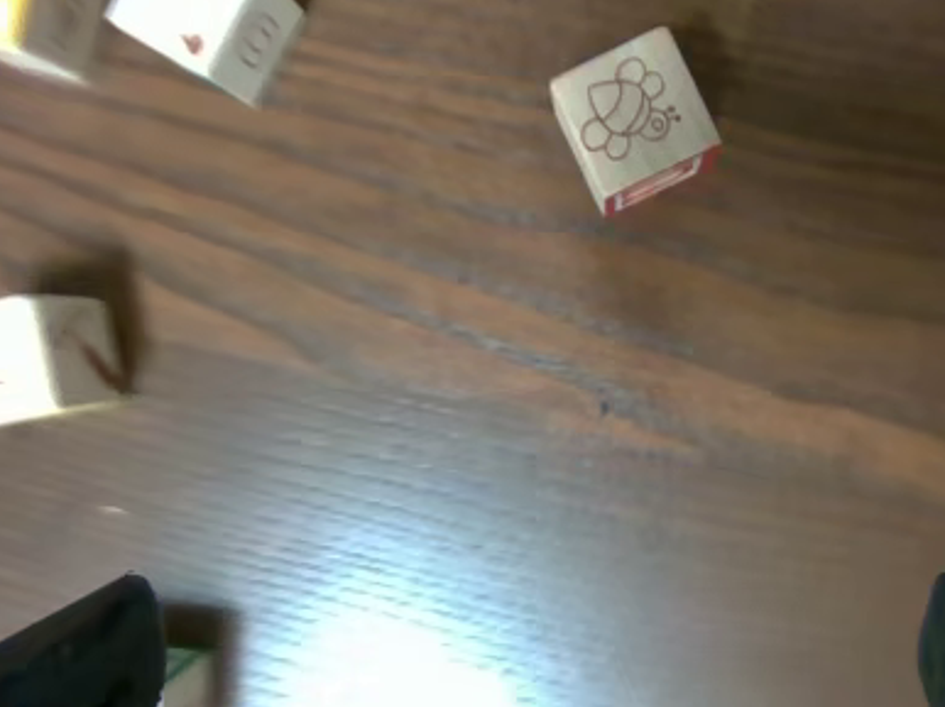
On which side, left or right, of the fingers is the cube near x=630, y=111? With respect to the fingers, the cube near x=630, y=111 is located on the right.
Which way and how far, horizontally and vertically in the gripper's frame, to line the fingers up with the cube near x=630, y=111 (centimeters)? Aligning the claw with the cube near x=630, y=111 in the gripper frame takes 2.2 cm right and 4.7 cm up.
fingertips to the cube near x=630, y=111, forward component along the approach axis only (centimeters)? The axial distance from the jaws to the cube near x=630, y=111 is 11.5 cm.
